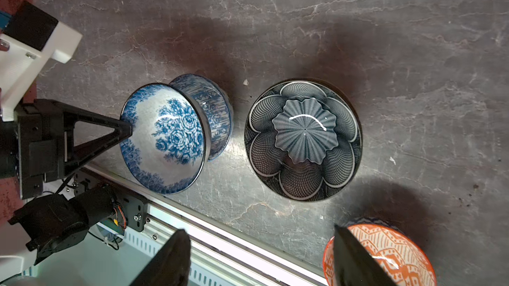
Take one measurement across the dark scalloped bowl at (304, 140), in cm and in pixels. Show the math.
Real size ≈ 11.4 cm
Edges: (244, 140), (361, 140)
Apparent size = 361 − 244 = 117 px
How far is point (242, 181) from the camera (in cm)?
38.0
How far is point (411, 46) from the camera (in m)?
0.27
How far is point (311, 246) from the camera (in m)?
0.36
